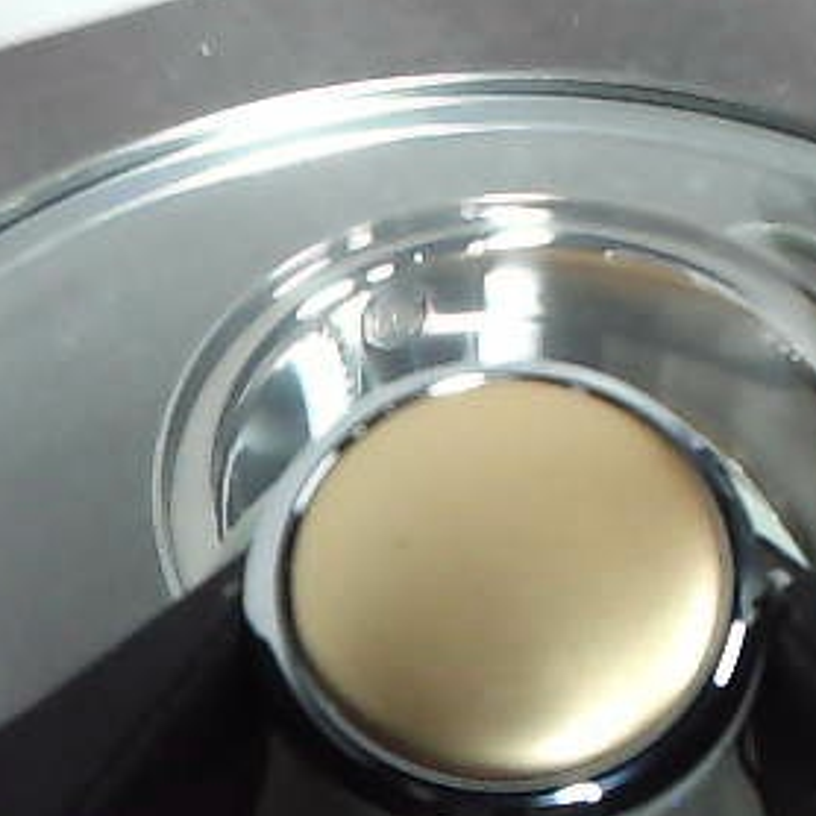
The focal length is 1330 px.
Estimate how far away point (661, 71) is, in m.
0.773
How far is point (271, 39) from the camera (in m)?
0.786
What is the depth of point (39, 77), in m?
0.758
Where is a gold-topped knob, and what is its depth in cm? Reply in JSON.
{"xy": [506, 562], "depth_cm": 10.4}
